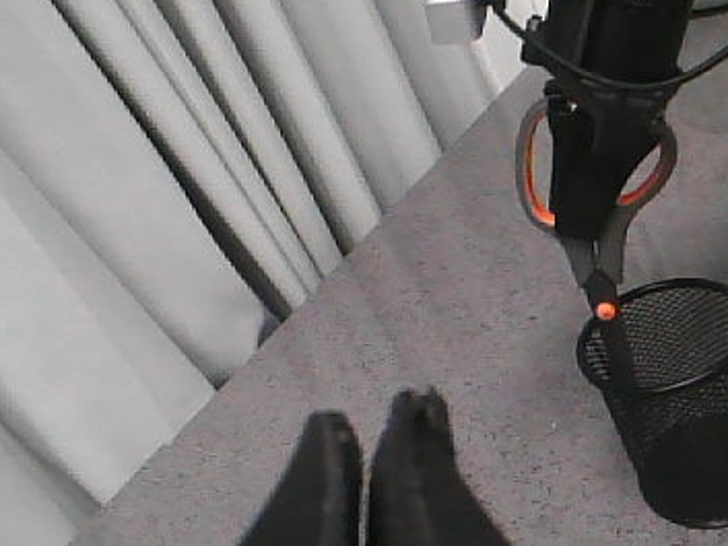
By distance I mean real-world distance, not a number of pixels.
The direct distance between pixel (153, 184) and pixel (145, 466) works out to 8.9 in.
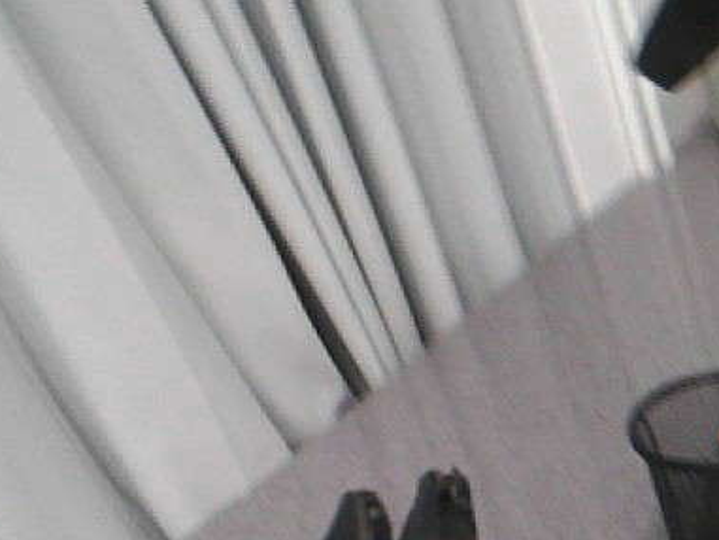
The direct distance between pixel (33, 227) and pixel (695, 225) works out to 26.0 in.
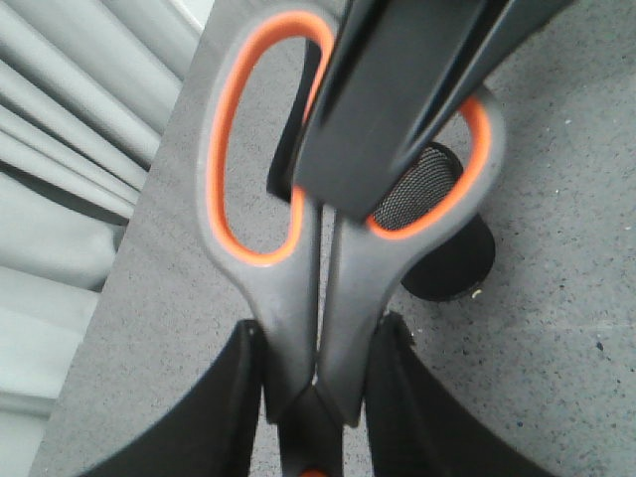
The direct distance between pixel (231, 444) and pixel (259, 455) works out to 14.4 in.
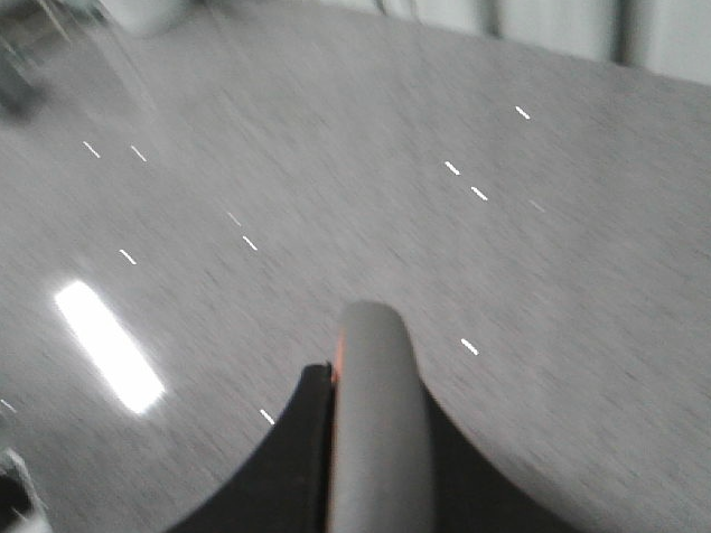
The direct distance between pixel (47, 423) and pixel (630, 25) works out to 24.6 in.
